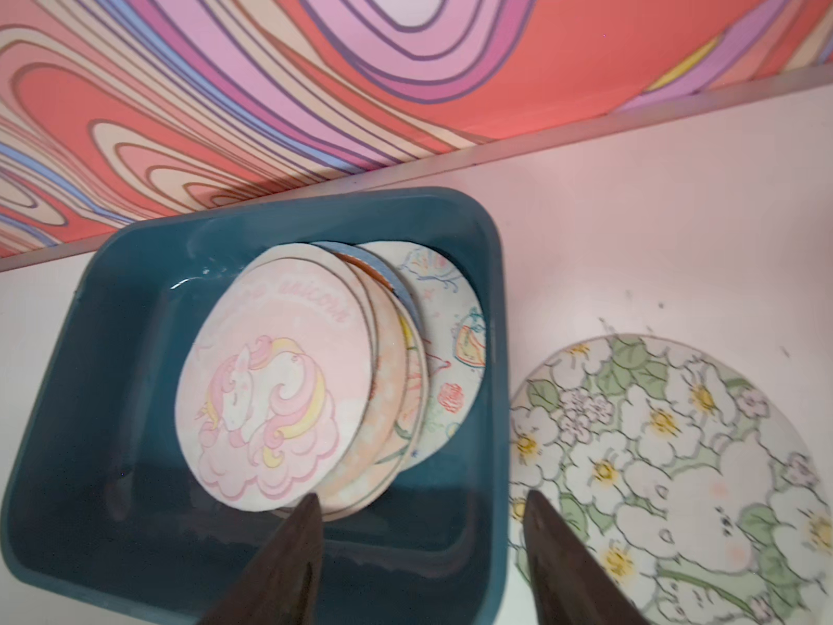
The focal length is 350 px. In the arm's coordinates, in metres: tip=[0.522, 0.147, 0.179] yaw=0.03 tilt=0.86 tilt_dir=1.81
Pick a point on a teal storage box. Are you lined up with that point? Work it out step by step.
Teal storage box: pixel (105, 302)
Where the gripper would land if lowered vertically: (482, 480)
Error right in the image ≈ -0.316 m
Error up in the image ≈ 0.128 m
Image right, in the arm's axes = (cos(yaw), sin(yaw)) = (cos(0.03), sin(0.03)) = (1.000, 0.030)
Image up, in the arm's axes = (-sin(yaw), cos(yaw)) = (-0.030, 1.000)
Move = error right * image right + error up * image up = -0.316 * (1.000, 0.030) + 0.128 * (-0.030, 1.000) = (-0.320, 0.119) m
New position = tip + move = (0.522, 0.147) + (-0.320, 0.119) = (0.202, 0.266) m
Distance to move = sqrt((-0.320)^2 + 0.119^2) = 0.341 m
Lined up (within 0.02 m)? 0.341 >= 0.02, so no
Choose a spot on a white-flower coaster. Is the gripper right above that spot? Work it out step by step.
White-flower coaster: pixel (668, 465)
Where the gripper would land if lowered vertically: (482, 480)
Error right in the image ≈ 0.116 m
Error up in the image ≈ 0.011 m
Image right, in the arm's axes = (cos(yaw), sin(yaw)) = (cos(0.03), sin(0.03)) = (1.000, 0.030)
Image up, in the arm's axes = (-sin(yaw), cos(yaw)) = (-0.030, 1.000)
Move = error right * image right + error up * image up = 0.116 * (1.000, 0.030) + 0.011 * (-0.030, 1.000) = (0.116, 0.014) m
New position = tip + move = (0.522, 0.147) + (0.116, 0.014) = (0.638, 0.161) m
Distance to move = sqrt(0.116^2 + 0.014^2) = 0.117 m
Lined up (within 0.02 m)? 0.117 >= 0.02, so no
